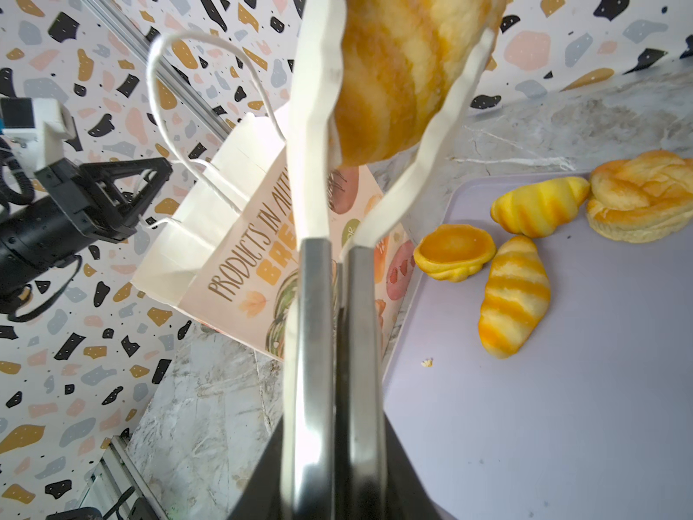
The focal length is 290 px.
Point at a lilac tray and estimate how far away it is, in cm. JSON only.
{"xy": [607, 425], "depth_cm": 23.8}
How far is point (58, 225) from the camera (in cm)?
28.1
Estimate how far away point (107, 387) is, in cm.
64.2
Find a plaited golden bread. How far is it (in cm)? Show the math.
Location: (650, 192)
Edge pixels: (645, 153), (666, 234)
Apparent size = √((666 - 645)² + (234 - 153)²) = 84 px
True size ≈ 7.4 cm
Depth = focal length × true size / apparent size = 290 × 7.4 / 84 = 25.5 cm
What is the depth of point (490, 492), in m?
0.26
